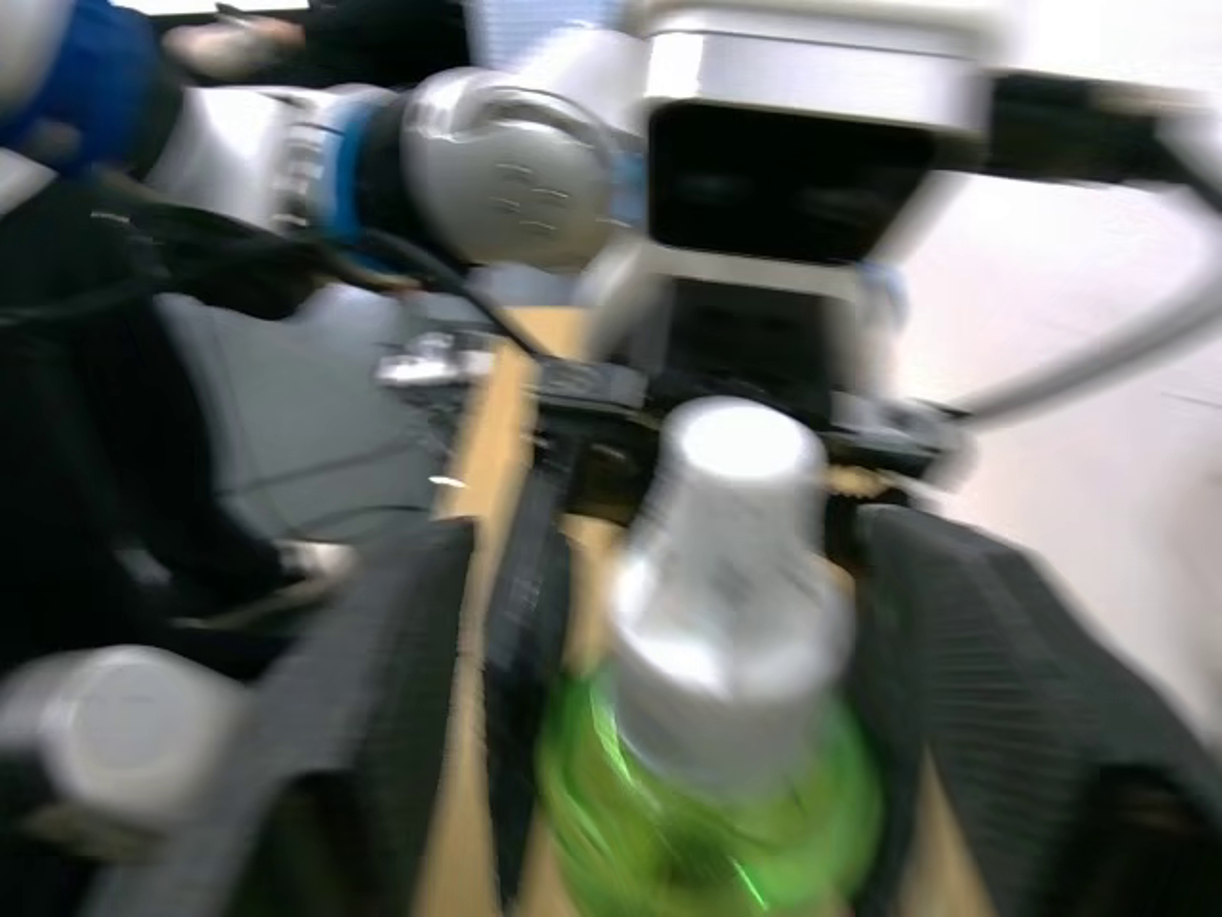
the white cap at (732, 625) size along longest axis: 4.9 cm
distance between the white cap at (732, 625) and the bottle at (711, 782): 2.3 cm
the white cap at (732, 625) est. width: 2.8 cm
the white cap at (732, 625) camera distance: 8.7 cm
